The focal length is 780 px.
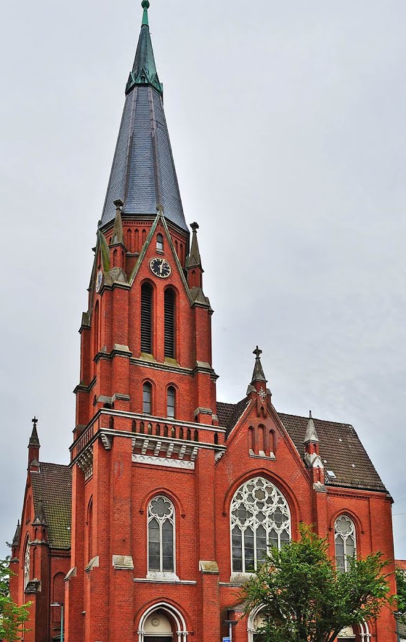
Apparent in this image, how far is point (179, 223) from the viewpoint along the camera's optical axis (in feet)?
178

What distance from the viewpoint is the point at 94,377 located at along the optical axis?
49.3 meters

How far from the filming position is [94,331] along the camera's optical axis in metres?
51.6

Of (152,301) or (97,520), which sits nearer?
(97,520)

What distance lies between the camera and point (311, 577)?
3446 cm

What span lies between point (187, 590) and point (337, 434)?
1992 cm

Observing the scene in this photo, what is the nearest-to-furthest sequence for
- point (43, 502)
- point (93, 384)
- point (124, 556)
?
1. point (124, 556)
2. point (93, 384)
3. point (43, 502)

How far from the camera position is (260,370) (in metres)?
52.1

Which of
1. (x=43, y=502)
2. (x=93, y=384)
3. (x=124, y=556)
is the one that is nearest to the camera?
(x=124, y=556)

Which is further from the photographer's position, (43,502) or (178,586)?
(43,502)

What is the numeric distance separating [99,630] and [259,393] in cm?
1823

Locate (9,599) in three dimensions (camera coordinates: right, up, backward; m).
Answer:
(-11.05, -15.89, -44.08)

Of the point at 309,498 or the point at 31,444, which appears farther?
the point at 31,444

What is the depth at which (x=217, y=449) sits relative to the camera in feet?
155

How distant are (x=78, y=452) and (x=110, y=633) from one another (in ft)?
39.8

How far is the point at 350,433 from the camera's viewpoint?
59516mm

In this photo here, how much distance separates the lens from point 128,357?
46039 millimetres

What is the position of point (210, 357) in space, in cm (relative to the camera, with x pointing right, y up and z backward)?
(47, -239, -5006)

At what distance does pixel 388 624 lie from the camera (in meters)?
50.5

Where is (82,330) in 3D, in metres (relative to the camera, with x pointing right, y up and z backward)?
(-8.19, -0.64, -52.78)

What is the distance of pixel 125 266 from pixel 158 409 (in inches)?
381

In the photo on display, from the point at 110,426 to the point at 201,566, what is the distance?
9.40 m

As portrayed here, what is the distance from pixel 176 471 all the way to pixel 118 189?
67.7 feet
